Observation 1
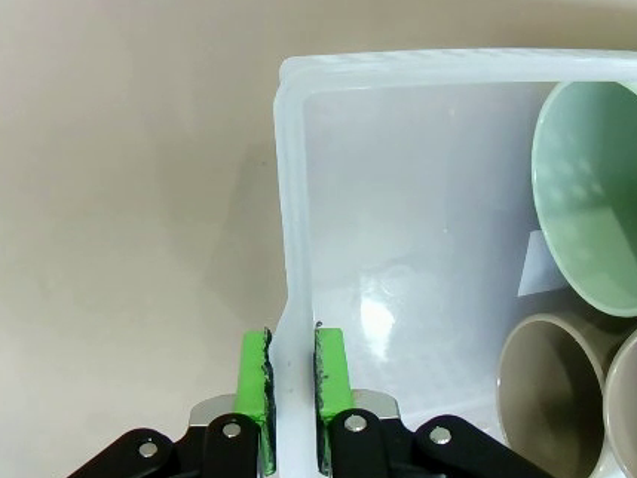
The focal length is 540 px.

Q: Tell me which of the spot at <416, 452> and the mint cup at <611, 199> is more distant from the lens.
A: The mint cup at <611, 199>
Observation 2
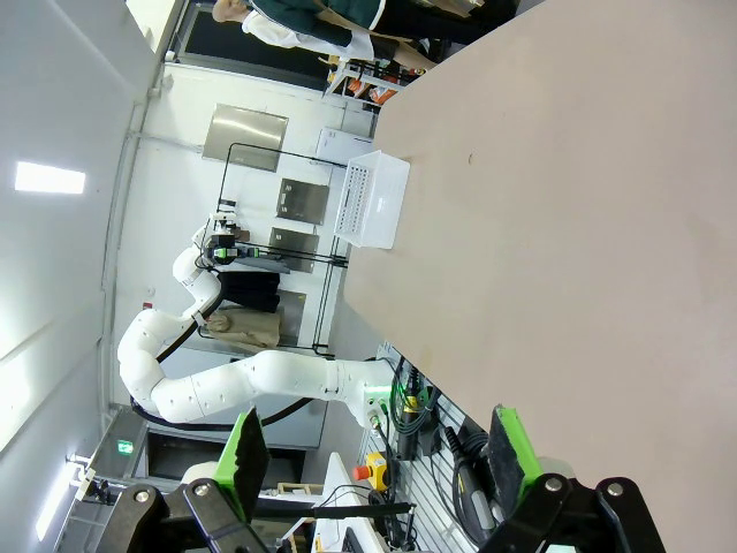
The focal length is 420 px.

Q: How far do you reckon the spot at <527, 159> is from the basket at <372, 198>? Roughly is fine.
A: 404 mm
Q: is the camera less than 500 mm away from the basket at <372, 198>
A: No
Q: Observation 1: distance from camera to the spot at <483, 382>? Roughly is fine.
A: 250 mm
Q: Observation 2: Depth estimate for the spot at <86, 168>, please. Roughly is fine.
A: 2469 mm
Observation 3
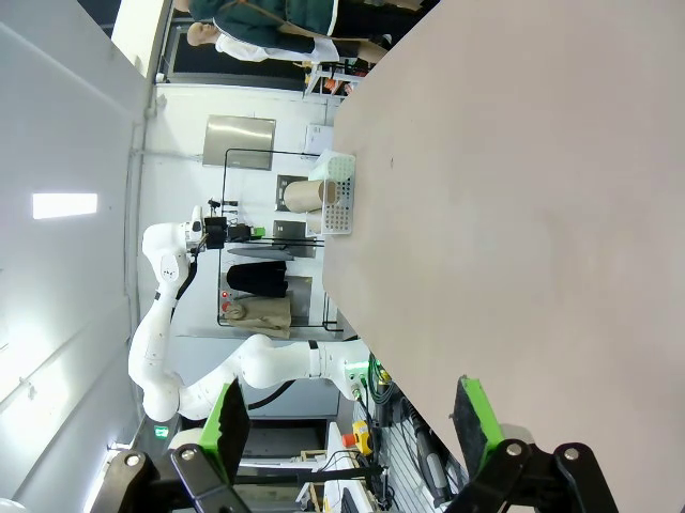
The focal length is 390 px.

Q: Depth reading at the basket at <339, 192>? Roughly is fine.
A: 873 mm
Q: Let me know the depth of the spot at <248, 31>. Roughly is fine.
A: 1673 mm
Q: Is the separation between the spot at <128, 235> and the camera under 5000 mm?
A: Yes
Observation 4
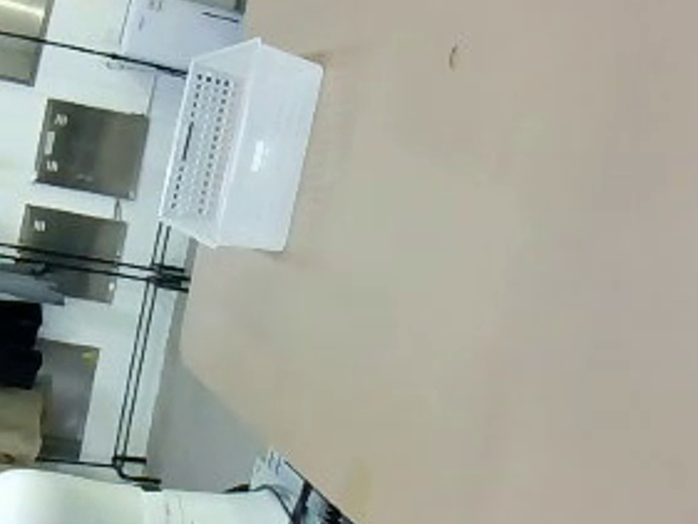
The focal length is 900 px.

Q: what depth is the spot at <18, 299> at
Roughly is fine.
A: 3958 mm
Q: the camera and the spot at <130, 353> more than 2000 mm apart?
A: Yes
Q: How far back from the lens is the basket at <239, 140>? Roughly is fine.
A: 847 mm
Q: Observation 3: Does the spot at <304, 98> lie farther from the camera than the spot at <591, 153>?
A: Yes
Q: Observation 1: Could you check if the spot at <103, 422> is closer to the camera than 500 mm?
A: Yes
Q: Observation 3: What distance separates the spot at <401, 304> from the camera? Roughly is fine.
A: 595 mm
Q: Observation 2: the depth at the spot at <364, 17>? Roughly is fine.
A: 1659 mm
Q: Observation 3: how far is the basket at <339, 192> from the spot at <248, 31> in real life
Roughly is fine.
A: 1387 mm
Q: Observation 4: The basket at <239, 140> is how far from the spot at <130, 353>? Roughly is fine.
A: 3604 mm
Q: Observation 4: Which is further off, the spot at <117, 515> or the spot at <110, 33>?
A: The spot at <110, 33>
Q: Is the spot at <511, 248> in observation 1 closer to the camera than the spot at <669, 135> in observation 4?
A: Yes
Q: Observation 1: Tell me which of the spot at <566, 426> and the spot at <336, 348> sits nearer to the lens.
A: The spot at <336, 348>
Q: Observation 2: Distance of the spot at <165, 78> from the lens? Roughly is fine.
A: 3392 mm
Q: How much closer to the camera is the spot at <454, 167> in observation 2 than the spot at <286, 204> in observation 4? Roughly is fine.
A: 208 mm
